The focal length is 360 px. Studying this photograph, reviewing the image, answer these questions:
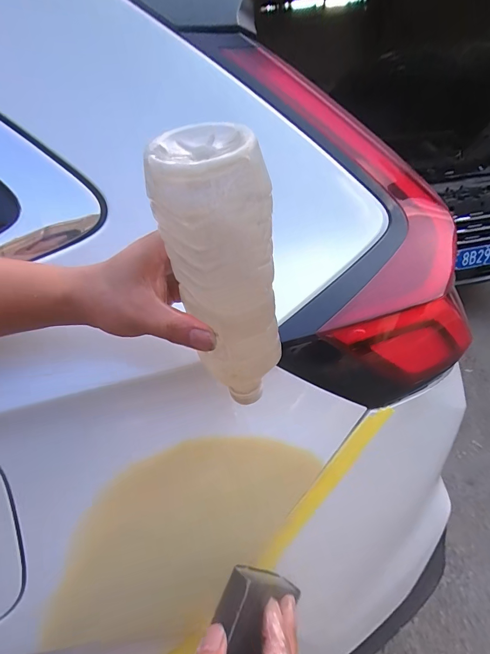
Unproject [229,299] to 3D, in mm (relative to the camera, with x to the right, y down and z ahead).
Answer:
(-10, -17, 218)

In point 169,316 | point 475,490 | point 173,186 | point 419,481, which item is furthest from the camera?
point 475,490

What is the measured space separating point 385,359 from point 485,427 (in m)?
1.829

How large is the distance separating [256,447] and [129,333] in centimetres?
20.3

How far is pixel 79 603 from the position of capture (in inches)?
13.44

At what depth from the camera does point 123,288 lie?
0.817 feet

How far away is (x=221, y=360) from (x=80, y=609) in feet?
0.962

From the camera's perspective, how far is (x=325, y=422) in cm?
41.2

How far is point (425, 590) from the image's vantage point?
2.338 ft

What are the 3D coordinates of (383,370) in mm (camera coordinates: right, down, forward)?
(169, 53, 434)

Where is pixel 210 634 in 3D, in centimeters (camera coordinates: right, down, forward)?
(-2.7, 23.4, 27.2)

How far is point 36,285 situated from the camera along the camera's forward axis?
0.867ft

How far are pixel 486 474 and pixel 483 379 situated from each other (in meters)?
0.876

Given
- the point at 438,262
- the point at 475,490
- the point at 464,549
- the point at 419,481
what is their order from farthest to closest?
1. the point at 475,490
2. the point at 464,549
3. the point at 419,481
4. the point at 438,262

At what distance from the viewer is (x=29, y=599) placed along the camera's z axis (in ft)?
1.067

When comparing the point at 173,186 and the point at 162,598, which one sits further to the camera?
the point at 162,598

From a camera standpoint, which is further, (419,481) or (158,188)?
(419,481)

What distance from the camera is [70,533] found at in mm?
342

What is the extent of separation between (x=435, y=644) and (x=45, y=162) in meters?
1.506

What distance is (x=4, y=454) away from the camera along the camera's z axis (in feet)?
1.061

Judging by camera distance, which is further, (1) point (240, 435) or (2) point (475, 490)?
(2) point (475, 490)

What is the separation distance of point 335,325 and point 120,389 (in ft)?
0.767

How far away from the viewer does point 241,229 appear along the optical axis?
7.43 inches
